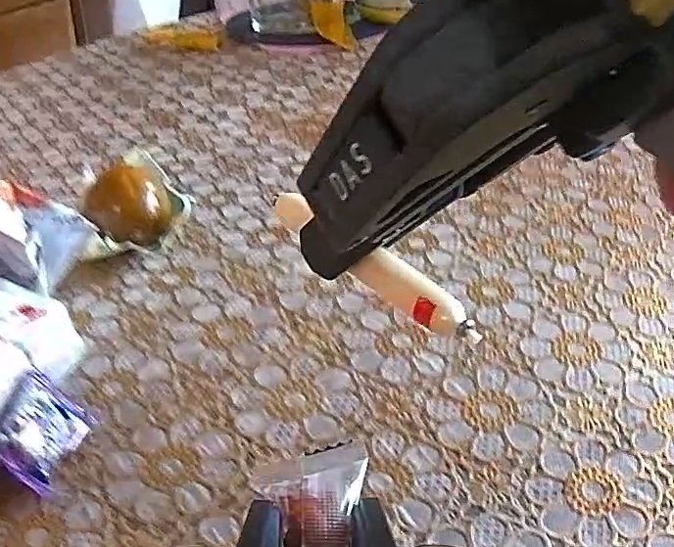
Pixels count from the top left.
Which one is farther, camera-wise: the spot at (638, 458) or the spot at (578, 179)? the spot at (578, 179)
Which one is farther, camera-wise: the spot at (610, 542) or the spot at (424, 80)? the spot at (610, 542)
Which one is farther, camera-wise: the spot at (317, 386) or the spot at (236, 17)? the spot at (236, 17)
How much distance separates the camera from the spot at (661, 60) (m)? ~0.099 m
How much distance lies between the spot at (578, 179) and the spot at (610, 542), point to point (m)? ~0.227 m
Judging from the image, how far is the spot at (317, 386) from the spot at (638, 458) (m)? ~0.112 m
